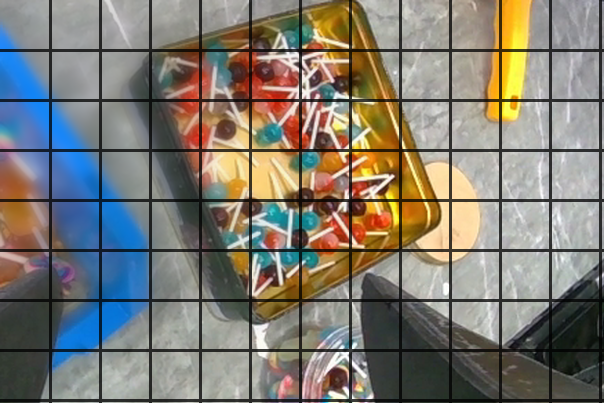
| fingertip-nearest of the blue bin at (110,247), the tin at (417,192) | the blue bin |
